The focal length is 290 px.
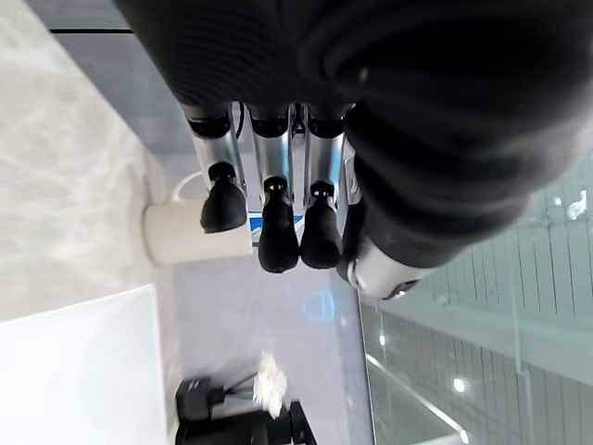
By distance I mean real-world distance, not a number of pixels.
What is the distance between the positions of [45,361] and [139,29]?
1.121 feet

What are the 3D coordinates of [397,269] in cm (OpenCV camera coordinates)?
(3.4, 1.1, 10.4)

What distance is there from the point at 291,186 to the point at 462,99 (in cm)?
11.8

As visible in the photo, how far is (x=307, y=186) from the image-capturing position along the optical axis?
15.1 cm

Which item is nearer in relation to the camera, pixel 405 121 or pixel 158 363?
pixel 405 121

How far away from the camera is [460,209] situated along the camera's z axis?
0.215ft

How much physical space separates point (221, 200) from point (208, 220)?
11 mm

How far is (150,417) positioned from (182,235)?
0.22 meters

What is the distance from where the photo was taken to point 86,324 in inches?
12.27

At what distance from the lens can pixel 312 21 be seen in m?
0.05

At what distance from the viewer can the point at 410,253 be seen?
0.297 ft

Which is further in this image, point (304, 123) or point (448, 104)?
point (304, 123)

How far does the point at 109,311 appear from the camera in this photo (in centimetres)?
32.7

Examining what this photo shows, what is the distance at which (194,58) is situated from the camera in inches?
2.54

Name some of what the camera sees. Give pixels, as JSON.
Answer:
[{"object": "cup", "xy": [190, 231]}]

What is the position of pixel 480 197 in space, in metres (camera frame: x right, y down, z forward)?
(0.037, -0.009, 0.061)

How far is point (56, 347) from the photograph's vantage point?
287 mm

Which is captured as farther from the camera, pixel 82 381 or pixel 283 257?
pixel 82 381
